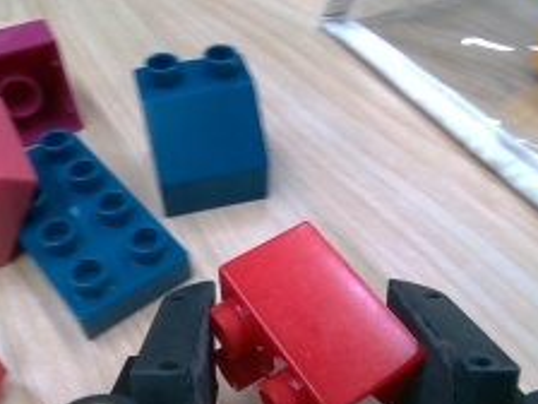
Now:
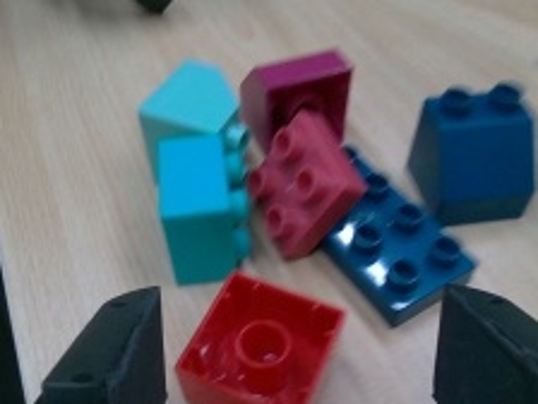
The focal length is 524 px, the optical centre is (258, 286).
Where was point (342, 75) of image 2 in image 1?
[45, 48]
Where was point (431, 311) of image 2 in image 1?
[141, 314]
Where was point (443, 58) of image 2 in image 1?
[216, 31]
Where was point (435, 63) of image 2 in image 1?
[208, 36]
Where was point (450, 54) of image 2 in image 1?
[225, 25]
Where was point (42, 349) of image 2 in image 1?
out of view
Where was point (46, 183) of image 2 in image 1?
out of view
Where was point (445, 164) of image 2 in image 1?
[156, 142]
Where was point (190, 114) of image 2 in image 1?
out of view
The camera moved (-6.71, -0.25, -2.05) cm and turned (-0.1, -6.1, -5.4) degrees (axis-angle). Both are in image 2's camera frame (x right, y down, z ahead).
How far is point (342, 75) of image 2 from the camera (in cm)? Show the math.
Same point in image 1: (45, 48)
Lens distortion: small
Without the rotation = (45, 48) rotated by (0.1, 6.1, 5.4) degrees = (130, 39)
Disparity in x = 130 - 342 = -212 px
Pixels from centre = 130 - 258 = -128 px
Depth = (focal length · move right - pixels from centre · move ahead) / disparity = (524 · (-6.71) - (-128) · (-2.05)) / (-212) = (-3516.04 - 262.4) / (-212) = -3778.44 / (-212) = 17.8 cm
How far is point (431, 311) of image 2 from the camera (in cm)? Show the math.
Same point in image 1: (141, 314)
Lens distortion: small
Without the rotation = (141, 314) rotated by (0.1, 6.1, 5.4) degrees = (196, 304)
Disparity in x = 196 - 431 = -235 px
Pixels from centre = 196 - 258 = -62 px
Depth = (focal length · move right - pixels from centre · move ahead) / disparity = (524 · (-6.71) - (-62) · (-2.05)) / (-235) = (-3516.04 - 127.1) / (-235) = -3643.14 / (-235) = 15.5 cm
